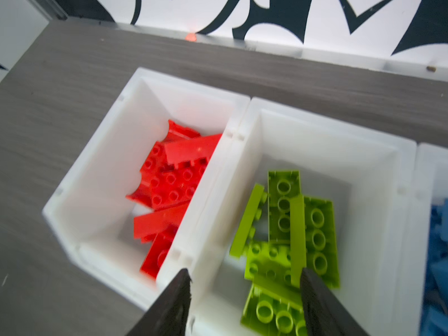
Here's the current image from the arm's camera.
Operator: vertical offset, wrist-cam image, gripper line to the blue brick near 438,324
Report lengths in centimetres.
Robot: 4.2 cm down
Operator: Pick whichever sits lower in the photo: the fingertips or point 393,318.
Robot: point 393,318
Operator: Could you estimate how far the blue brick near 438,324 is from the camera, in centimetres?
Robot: approx. 11.4 cm
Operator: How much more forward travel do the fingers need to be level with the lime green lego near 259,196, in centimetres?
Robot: approx. 8.8 cm
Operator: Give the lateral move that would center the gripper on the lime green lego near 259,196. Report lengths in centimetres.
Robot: 1.4 cm right
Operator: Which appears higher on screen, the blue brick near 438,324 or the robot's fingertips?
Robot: the robot's fingertips
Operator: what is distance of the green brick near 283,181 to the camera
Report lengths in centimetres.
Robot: approx. 18.3 cm
